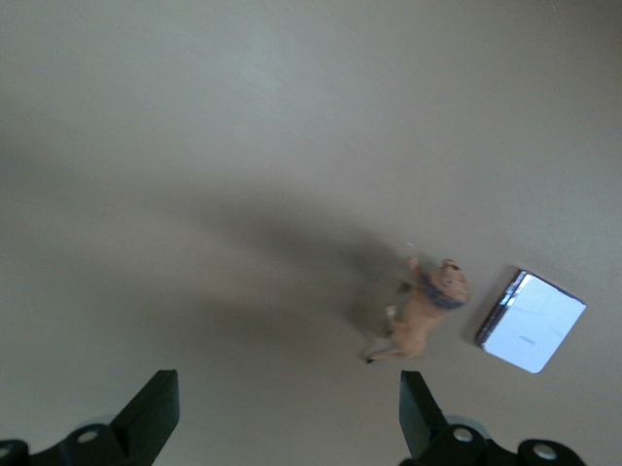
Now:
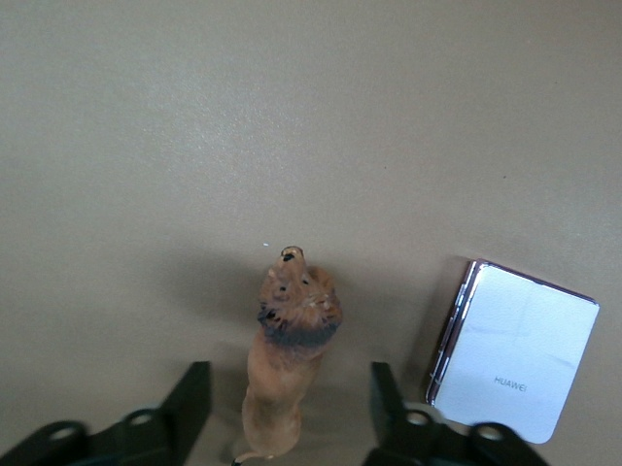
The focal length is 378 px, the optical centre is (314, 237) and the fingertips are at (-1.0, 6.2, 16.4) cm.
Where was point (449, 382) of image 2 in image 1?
[495, 334]
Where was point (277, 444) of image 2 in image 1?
[416, 351]
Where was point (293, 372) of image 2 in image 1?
[436, 319]
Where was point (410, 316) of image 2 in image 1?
[479, 294]
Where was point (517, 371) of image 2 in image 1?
[532, 334]
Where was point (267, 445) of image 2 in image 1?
[411, 351]
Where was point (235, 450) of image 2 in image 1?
[368, 353]
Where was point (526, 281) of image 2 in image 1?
[550, 287]
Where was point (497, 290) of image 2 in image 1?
[533, 290]
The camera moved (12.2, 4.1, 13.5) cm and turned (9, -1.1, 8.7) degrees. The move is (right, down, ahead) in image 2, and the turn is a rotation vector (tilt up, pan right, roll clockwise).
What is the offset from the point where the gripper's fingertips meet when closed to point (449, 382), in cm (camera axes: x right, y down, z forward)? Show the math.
Same point in image 1: (495, 334)
Lens distortion: small
Without the rotation = (495, 334) rotated by (-9, 1.1, -8.7) degrees = (531, 370)
Parallax in x = 531 - 449 = 82 px
Pixels from centre = 531 - 314 = 217 px
Depth = (focal length * move right - pixels from centre * move ahead) / parallax = (378 * 12.2 - 217 * 13.5) / 82 = (4611.6 - 2929.5) / 82 = 1682.1 / 82 = 20.5 cm
Right of the camera = (x - centre x) * depth / focal length = (449 - 314) * 20.5 / 378 = 7.3 cm
Down from the camera = (y - centre y) * depth / focal length = (382 - 237) * 20.5 / 378 = 7.9 cm
Offset = (right, down, depth) - fingertips = (7.3, 7.9, 20.5) - (-1.0, 6.2, 16.4) = (8.3, 1.7, 4.1) cm
Between the fingers? no
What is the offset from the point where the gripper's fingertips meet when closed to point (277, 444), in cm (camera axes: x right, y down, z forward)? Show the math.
Same point in image 1: (416, 351)
Lens distortion: small
Without the rotation = (416, 351) rotated by (-9, 1.1, -8.7) degrees = (452, 401)
Parallax in x = 452 - 277 = 175 px
Pixels from centre = 452 - 314 = 138 px
Depth = (focal length * move right - pixels from centre * move ahead) / parallax = (378 * 12.2 - 138 * 13.5) / 175 = (4611.6 - 1863) / 175 = 2748.6 / 175 = 15.7 cm
Right of the camera = (x - centre x) * depth / focal length = (277 - 314) * 15.7 / 378 = -1.5 cm
Down from the camera = (y - centre y) * depth / focal length = (444 - 237) * 15.7 / 378 = 8.6 cm
Offset = (right, down, depth) - fingertips = (-1.5, 8.6, 15.7) - (-1.0, 6.2, 16.4) = (-0.5, 2.4, -0.7) cm
Between the fingers? no
